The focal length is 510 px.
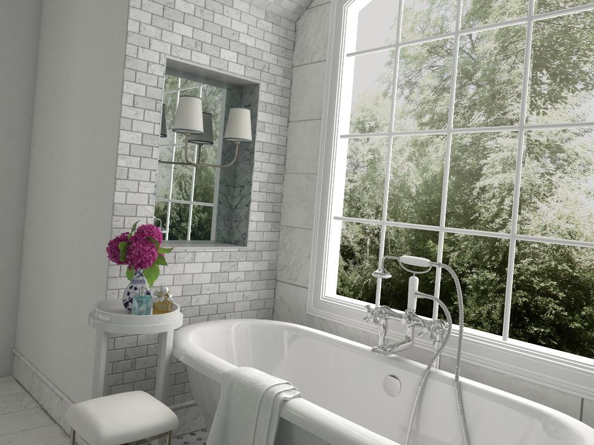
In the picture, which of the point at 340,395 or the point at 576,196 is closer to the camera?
the point at 340,395

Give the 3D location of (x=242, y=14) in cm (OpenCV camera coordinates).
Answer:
(-35, -120, 329)

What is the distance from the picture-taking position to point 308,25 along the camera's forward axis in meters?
3.50

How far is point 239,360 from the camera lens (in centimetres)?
295

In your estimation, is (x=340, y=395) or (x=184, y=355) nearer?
(x=184, y=355)

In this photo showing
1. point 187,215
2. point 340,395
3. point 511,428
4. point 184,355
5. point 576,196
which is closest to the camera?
point 511,428

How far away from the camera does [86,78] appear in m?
3.16

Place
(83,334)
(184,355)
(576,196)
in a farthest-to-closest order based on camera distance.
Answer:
(576,196)
(83,334)
(184,355)

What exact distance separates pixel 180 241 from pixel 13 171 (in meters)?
1.56

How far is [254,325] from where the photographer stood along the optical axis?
9.99 ft

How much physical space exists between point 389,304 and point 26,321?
6.49 metres

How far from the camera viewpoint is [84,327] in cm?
296

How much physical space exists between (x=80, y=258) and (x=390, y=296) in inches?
267

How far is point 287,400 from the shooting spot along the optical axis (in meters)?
1.90

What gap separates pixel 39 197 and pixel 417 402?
289 centimetres

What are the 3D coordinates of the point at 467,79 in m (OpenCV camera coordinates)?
(2.73, -1.95, 8.20)

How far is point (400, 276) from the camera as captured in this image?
351 inches

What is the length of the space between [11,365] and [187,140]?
2384 mm

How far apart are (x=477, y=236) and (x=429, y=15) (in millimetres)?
3863

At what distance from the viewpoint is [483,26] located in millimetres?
2608

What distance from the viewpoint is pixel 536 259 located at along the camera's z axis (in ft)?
23.9

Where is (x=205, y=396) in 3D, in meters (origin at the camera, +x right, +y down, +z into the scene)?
(-0.42, 0.91, 2.37)

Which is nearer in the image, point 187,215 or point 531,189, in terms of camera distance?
point 187,215
